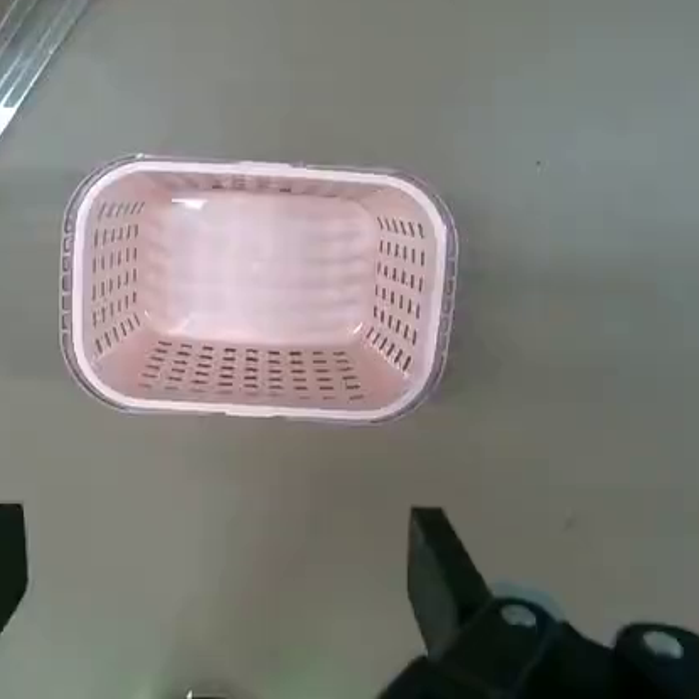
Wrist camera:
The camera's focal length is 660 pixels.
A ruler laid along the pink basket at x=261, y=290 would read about 29.8 cm.
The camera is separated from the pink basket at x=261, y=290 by 67.1 cm.
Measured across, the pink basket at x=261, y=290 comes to 19.7 cm.
